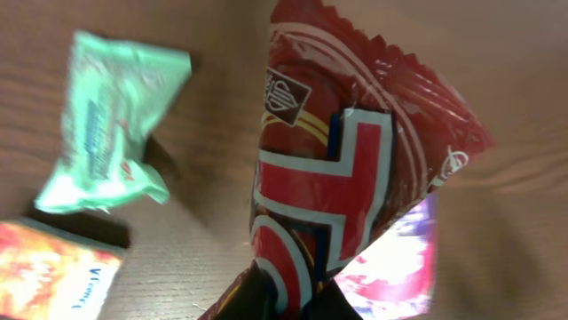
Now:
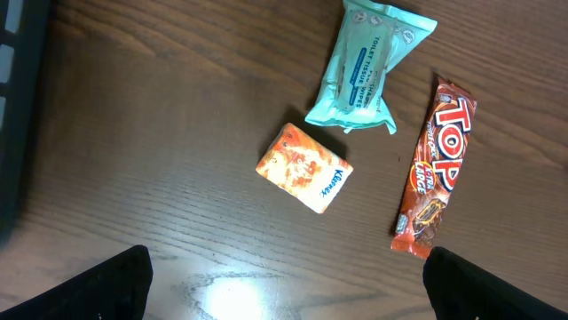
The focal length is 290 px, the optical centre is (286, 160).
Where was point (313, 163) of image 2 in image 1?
[50, 269]
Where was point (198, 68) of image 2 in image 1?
out of view
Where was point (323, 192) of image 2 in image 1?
[76, 305]
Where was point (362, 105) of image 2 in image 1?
[102, 176]
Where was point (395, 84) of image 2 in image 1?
[180, 133]
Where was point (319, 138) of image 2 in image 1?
[85, 222]
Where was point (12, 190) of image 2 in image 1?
out of view
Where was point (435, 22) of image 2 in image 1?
[188, 56]
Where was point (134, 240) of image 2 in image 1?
out of view
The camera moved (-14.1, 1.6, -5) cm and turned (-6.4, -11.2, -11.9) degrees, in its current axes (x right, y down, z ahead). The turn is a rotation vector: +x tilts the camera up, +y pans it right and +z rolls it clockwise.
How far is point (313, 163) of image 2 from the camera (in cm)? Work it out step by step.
Same point in image 1: (50, 269)
Lens distortion: small
With the camera's turn undone = (50, 269) rotated by (6.4, 11.2, 11.9) degrees = (125, 185)
Shift in x = 125 − 313 = -188 px
Pixels from centre = 125 − 286 = -161 px
Depth = (focal length × move right − pixels from centre × move ahead) / shift = (290 × (-14.1) − (-161) × (-5)) / (-188) = (-4089 − 805) / (-188) = -4894 / (-188) = 26.0 cm
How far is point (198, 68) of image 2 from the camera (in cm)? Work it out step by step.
Same point in image 1: out of view, so can't triangulate
Depth by eye ≈ 26.7 cm
